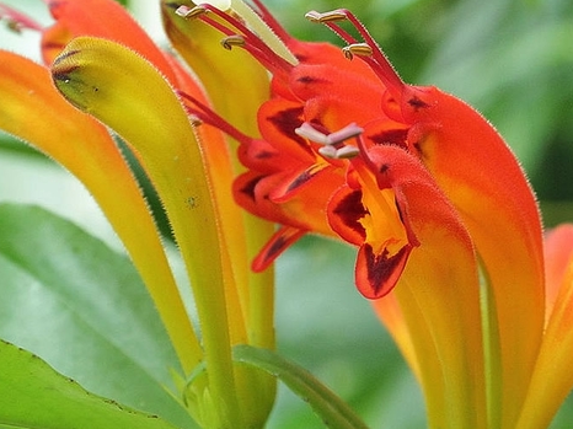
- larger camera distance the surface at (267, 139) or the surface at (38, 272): The surface at (38, 272)
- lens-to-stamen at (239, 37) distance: 201 millimetres
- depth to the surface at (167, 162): 200 millimetres
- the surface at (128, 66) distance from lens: 194 millimetres
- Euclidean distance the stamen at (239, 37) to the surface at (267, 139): 16 millimetres
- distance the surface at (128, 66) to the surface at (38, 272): 58 millimetres
